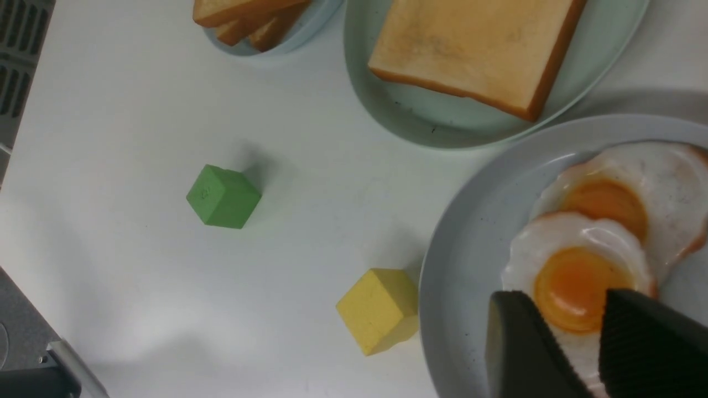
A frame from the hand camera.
Input: If a caption for this image read 'the green cube near (222, 197) is on the right, the fried egg near (638, 187) is on the left', would the caption contain an error?
Output: yes
Input: If the gripper were lined up over the green cube near (222, 197) but meant to reach the fried egg near (638, 187), which way should it shift in the image, right or left?
Output: right
Input: If you swept your gaze across the photo from one side edge to the other, which edge, right or left, should you start from to reach the grey plate near (485, 217) as early as possible?
Output: right
